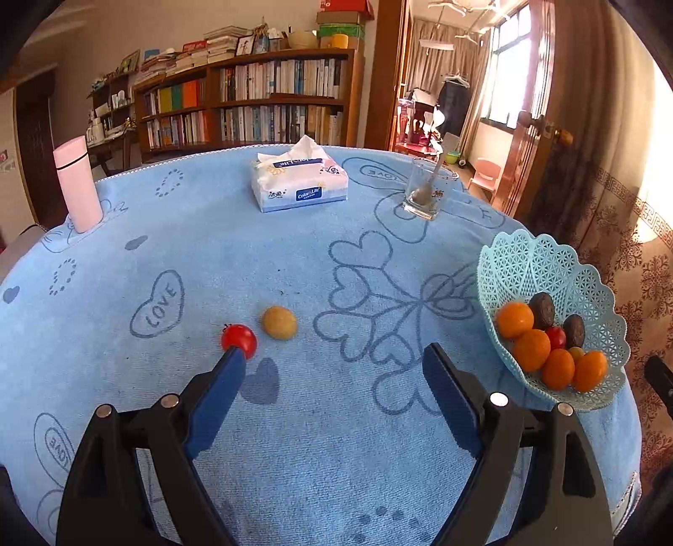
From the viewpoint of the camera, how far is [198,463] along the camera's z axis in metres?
0.12

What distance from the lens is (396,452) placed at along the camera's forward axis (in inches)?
5.43

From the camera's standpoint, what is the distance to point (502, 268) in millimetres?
243

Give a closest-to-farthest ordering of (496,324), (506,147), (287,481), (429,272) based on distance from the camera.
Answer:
(287,481)
(496,324)
(429,272)
(506,147)

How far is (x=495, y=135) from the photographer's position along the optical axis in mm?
2788

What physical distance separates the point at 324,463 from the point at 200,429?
4.09 inches

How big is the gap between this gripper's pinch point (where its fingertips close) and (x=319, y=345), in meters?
0.07

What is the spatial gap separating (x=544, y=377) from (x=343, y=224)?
27.9cm

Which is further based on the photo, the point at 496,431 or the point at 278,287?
the point at 278,287

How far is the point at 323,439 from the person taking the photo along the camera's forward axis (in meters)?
0.14

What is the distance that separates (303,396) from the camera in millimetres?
165

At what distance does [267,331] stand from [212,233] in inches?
6.34

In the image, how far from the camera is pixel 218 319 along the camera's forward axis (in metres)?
0.20

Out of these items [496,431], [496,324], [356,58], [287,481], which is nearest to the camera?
[496,431]

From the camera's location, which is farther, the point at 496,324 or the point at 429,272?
the point at 429,272

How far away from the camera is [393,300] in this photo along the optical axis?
9.21 inches

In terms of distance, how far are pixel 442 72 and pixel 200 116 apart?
436.6 centimetres

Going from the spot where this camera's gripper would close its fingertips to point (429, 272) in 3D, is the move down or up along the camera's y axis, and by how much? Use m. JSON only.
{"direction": "up", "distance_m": 0.039}

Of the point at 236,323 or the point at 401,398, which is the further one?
the point at 236,323

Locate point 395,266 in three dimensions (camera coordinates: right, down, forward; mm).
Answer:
(65, -10, 267)

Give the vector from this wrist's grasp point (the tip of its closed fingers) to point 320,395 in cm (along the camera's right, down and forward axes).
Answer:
(-0.9, 4.8, 3.6)

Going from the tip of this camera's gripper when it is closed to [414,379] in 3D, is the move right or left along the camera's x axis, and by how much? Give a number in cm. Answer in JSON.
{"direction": "right", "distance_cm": 6.1}

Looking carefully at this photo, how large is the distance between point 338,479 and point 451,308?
0.599ft

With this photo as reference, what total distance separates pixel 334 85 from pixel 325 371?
125.4 centimetres

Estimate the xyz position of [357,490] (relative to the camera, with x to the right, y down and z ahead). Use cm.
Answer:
(1.4, 13.2, 11.8)

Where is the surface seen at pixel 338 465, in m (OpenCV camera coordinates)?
(0.003, 0.119, 0.131)

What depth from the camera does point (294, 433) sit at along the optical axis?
0.475ft
